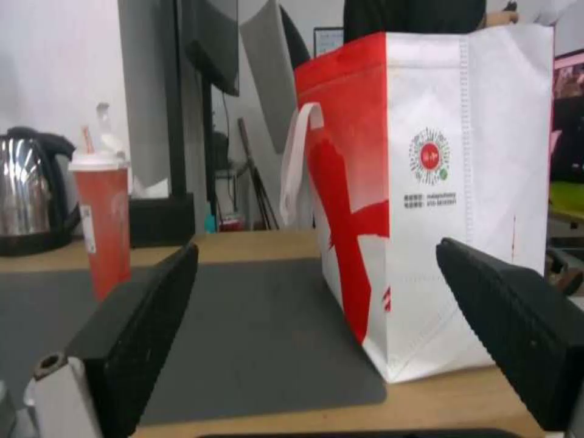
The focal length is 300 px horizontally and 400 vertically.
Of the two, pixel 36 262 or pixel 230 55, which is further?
pixel 230 55

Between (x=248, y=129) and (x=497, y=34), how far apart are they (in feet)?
10.084

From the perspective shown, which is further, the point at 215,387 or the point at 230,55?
the point at 230,55

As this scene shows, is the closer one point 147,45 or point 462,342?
point 462,342

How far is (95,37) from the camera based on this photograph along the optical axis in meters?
0.797

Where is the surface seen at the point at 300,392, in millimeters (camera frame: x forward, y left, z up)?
(325, -8, -142)

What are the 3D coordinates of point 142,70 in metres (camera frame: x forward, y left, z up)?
(0.919, 0.475, 0.353)

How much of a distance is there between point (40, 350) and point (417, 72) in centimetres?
53.3

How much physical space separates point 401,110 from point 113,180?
0.446 m

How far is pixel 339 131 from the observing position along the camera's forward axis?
0.343 m

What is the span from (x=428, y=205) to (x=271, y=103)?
5.912ft

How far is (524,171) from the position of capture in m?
0.324

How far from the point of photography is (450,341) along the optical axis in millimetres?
335

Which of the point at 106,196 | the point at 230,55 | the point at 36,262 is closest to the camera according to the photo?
the point at 106,196

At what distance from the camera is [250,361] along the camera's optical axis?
0.370 m

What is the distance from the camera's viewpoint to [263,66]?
6.264 feet

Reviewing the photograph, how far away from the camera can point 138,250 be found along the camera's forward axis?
76.2cm

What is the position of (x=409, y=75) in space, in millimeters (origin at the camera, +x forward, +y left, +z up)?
(308, -121, 114)

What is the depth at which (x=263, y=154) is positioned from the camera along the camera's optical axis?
10.871 ft

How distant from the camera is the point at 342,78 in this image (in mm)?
329

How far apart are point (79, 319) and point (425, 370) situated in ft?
1.631

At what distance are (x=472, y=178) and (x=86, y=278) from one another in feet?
2.265

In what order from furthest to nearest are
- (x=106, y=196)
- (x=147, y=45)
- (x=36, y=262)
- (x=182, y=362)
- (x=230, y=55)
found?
1. (x=230, y=55)
2. (x=147, y=45)
3. (x=36, y=262)
4. (x=106, y=196)
5. (x=182, y=362)
